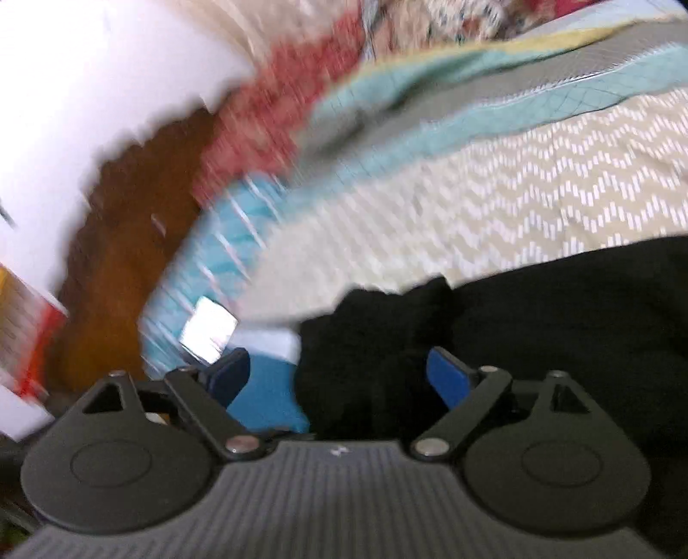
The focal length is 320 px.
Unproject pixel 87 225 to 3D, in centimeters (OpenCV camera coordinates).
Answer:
(-99.5, -20.7, 99.0)

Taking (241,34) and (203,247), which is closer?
(203,247)

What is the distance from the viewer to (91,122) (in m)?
0.975

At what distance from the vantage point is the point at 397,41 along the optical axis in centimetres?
55.0

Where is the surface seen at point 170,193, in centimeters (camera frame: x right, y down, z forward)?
(-62.7, -31.8, 107.6)

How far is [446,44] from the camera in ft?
1.486

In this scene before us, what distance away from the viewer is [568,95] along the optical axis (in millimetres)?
257

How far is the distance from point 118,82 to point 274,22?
0.762m

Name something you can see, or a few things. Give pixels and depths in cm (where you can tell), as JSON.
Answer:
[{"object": "bed", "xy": [516, 194], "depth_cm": 27.2}, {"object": "plain white wall", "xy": [86, 86]}]

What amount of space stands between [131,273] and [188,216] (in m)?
0.314

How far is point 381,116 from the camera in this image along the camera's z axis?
0.654m

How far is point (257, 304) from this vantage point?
66.4 centimetres

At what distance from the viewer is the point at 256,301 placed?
0.684 meters

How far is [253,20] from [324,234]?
129.0 cm

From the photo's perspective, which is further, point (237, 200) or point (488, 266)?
point (237, 200)

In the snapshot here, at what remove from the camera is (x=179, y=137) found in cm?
110.4

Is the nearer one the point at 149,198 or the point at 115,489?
the point at 115,489

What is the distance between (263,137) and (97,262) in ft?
2.617
